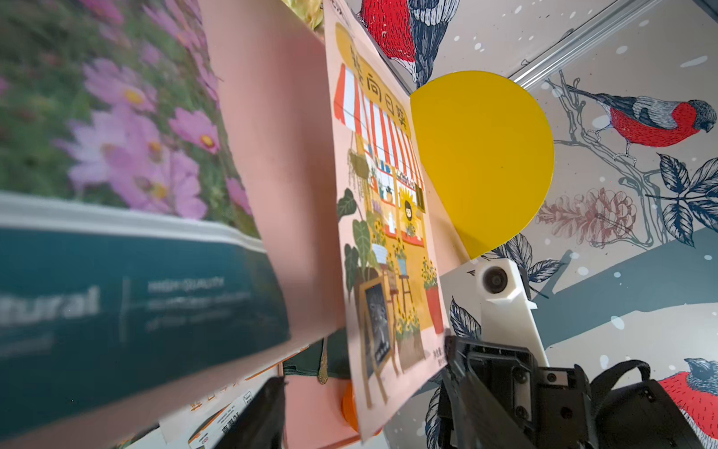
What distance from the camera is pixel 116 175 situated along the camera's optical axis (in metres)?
0.051

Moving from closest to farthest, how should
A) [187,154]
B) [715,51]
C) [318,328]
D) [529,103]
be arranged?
[187,154], [318,328], [529,103], [715,51]

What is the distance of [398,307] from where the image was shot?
122 mm

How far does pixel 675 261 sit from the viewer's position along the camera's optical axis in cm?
52.2

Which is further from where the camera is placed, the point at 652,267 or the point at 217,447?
the point at 652,267

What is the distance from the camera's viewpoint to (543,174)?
0.963ft

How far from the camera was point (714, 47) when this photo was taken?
509 millimetres

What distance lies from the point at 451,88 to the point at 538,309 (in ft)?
1.691

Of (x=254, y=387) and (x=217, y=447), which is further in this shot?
(x=254, y=387)

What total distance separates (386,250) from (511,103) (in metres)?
0.276

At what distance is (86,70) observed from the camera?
5.4cm

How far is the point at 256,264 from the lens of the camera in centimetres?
7.4

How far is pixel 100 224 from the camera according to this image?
4.6 cm

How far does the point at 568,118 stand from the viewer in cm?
62.4

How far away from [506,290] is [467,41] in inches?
18.96

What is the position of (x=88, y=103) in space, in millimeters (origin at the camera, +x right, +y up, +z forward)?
(-45, 19, 52)

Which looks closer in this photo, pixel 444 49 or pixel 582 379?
pixel 582 379

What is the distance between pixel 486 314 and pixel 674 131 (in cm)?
60.6

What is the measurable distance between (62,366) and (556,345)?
76.1 centimetres

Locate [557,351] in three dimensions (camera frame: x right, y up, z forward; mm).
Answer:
(415, -247, 610)

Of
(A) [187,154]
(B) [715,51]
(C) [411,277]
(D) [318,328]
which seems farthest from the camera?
(B) [715,51]

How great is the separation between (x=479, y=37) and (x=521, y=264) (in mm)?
448

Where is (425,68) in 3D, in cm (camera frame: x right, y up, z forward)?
(13.0, 28.3, 56.6)
